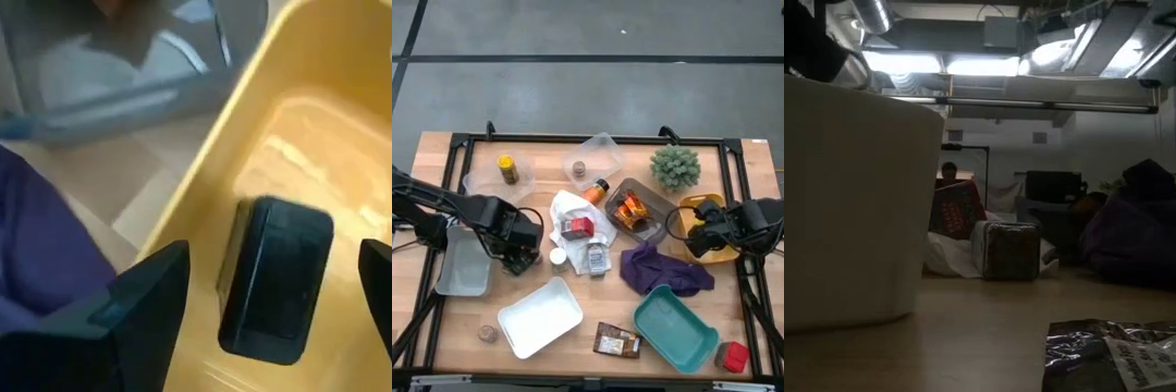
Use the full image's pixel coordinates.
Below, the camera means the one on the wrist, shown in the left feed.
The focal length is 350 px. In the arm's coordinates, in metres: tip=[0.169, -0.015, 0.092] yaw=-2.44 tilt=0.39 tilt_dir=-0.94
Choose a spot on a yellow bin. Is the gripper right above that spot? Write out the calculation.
Yellow bin: at (378, 142)
Spot straight below the gripper: (276, 249)
Error right in the picture ≈ 0.072 m
Error up in the picture ≈ 0.054 m
Picture right, in the arm's axes = (cos(yaw), sin(yaw)) = (cos(-2.44), sin(-2.44)) = (-0.764, -0.645)
Picture up, in the arm's axes = (-sin(yaw), cos(yaw)) = (0.645, -0.764)
Move = error right × picture right + error up × picture up = 0.072 × (-0.764, -0.645) + 0.054 × (0.645, -0.764) = (-0.020, -0.088) m
New position = tip + move = (0.169, -0.015) + (-0.020, -0.088) = (0.149, -0.103) m
Length of the move = √((-0.020)² + (-0.088)²) = 0.090 m
Lined up (within 0.02 m)? 0.090 ≥ 0.02, so no
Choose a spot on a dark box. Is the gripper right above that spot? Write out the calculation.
Dark box: at (274, 277)
Spot straight below the gripper: (276, 249)
Error right in the picture ≈ -0.001 m
Error up in the picture ≈ -0.010 m
Picture right, in the arm's axes = (cos(yaw), sin(yaw)) = (cos(-2.44), sin(-2.44)) = (-0.764, -0.645)
Picture up, in the arm's axes = (-sin(yaw), cos(yaw)) = (0.645, -0.764)
Move = error right × picture right + error up × picture up = -0.001 × (-0.764, -0.645) + (-0.010) × (0.645, -0.764) = (-0.006, 0.008) m
New position = tip + move = (0.169, -0.015) + (-0.006, 0.008) = (0.163, -0.007) m
Length of the move = √((-0.006)² + 0.008²) = 0.010 m
Lined up (within 0.02 m)? 0.010 < 0.02, so yes
